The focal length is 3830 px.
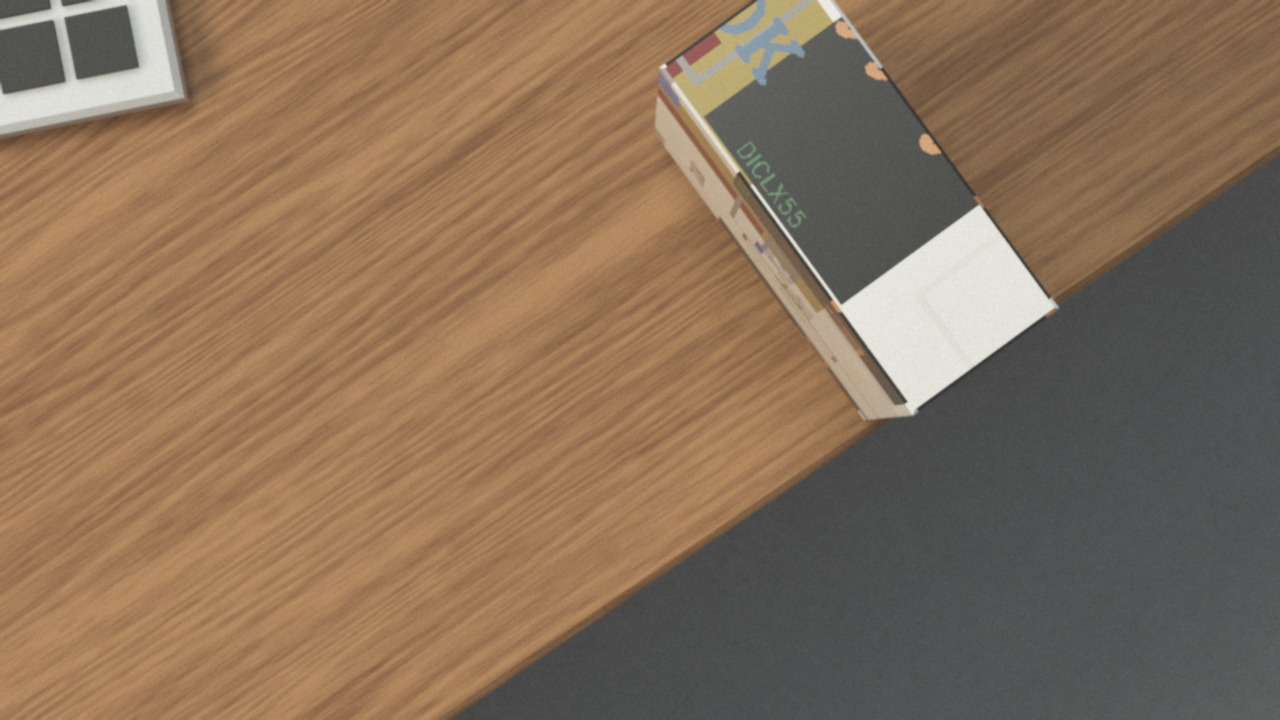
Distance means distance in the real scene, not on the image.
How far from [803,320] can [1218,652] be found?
90.3 centimetres

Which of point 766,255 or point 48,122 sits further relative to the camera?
point 48,122

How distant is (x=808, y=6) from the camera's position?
2.672 feet

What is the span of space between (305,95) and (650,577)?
0.153 m

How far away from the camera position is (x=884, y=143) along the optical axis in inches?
32.04

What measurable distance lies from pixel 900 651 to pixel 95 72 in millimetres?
895

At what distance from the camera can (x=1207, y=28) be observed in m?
0.987

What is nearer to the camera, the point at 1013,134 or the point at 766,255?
the point at 766,255

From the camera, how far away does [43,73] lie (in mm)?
969

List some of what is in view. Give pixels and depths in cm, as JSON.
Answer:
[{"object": "box", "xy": [844, 204], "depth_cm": 81.4}]

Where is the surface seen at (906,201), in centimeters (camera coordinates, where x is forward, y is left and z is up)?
(81.4, -5.7, 3.4)

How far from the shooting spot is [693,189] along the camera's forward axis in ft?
3.235

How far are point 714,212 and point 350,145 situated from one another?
0.096 m

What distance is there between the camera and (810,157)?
2.670 feet

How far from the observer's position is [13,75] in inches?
38.15

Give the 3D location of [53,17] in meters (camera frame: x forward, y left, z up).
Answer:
(0.972, 0.149, 0.087)

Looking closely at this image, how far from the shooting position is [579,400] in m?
0.985
